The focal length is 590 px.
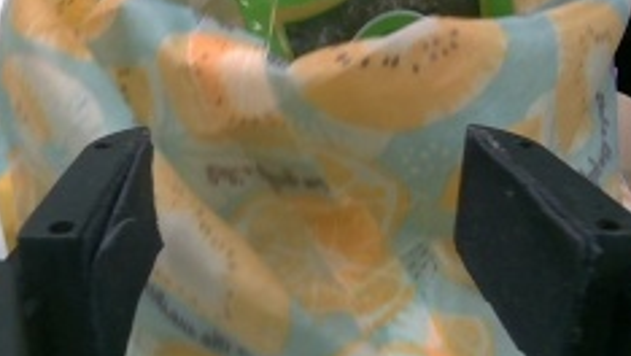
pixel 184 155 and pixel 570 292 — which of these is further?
pixel 184 155

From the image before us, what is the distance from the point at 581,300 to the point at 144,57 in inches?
4.14

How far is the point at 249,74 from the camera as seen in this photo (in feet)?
0.425

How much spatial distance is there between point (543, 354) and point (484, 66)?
83 mm

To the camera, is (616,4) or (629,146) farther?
(629,146)

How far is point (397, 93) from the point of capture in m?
0.139

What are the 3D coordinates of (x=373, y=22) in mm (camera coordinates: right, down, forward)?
(19, -52, 196)

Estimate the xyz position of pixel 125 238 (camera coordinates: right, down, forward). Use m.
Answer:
(-0.026, 0.008, 0.079)

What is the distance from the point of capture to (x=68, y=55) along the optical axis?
0.459ft

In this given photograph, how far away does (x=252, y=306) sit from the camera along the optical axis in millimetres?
131

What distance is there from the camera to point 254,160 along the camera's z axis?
14.0 centimetres

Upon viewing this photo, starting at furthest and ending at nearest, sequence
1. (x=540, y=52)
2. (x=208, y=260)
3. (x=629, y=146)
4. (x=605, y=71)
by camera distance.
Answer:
(x=629, y=146)
(x=605, y=71)
(x=540, y=52)
(x=208, y=260)

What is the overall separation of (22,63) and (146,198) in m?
0.076

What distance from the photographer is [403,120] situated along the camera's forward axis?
0.143 m

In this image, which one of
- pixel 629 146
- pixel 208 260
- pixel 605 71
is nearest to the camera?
pixel 208 260

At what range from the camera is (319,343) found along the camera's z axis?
0.451 feet

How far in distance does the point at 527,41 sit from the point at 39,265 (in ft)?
0.424

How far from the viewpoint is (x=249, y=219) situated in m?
0.145

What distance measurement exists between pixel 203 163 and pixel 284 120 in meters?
0.023

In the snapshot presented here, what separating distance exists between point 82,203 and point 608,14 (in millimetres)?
157

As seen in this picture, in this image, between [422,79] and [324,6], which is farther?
[324,6]

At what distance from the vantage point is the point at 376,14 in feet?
0.643

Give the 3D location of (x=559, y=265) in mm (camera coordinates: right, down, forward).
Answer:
(30, 11, 78)
